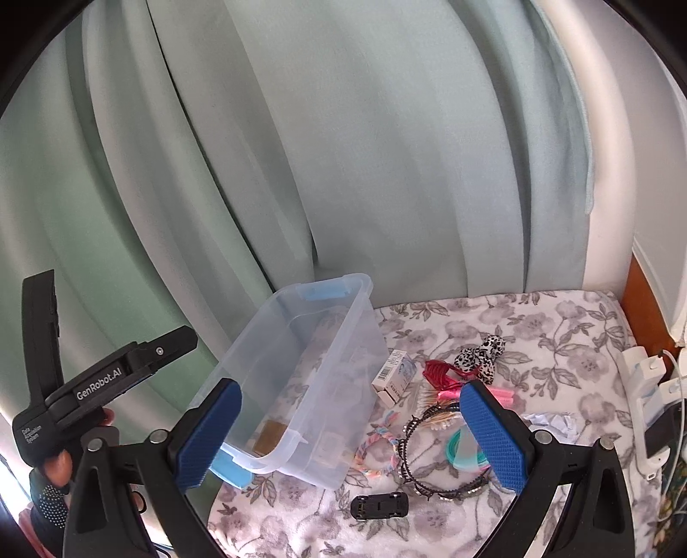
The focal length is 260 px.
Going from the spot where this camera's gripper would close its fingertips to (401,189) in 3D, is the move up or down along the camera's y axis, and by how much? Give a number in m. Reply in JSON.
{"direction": "up", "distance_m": 0.201}

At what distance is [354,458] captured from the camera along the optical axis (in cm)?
33.3

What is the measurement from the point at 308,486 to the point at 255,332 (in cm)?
26.5

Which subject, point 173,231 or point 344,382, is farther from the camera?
point 173,231

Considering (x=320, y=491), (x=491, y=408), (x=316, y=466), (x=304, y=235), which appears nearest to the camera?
(x=491, y=408)

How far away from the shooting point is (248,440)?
0.410m

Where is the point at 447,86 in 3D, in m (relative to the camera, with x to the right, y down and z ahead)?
(0.119, -0.258, 0.221)

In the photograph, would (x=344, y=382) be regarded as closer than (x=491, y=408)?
No

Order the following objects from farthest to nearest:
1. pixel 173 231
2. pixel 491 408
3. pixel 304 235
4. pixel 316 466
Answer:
pixel 304 235
pixel 173 231
pixel 316 466
pixel 491 408

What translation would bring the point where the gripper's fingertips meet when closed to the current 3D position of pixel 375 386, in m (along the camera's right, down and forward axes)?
(0.040, 0.089, 0.248)

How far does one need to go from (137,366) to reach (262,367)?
337 millimetres

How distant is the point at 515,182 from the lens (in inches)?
10.89

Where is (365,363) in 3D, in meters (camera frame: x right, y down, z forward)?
(0.026, 0.089, 0.375)

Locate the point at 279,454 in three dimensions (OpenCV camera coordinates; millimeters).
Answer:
(-61, 137, 203)

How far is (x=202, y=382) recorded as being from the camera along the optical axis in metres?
0.467

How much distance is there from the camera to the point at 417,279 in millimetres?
485

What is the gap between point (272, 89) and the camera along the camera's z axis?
0.897ft

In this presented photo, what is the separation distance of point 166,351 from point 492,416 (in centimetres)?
17.5

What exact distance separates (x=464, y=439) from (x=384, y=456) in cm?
11.4

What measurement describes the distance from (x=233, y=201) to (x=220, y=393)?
41.8 centimetres

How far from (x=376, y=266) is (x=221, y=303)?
29.4 cm

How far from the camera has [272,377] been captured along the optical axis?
0.469 meters

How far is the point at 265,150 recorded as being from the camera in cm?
37.8

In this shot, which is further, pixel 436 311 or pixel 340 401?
pixel 436 311

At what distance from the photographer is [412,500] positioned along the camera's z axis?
0.249 meters

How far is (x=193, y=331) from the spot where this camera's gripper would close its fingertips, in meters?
0.122

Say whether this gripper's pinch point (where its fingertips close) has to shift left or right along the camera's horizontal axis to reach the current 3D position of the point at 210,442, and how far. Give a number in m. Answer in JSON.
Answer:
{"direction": "left", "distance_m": 0.050}
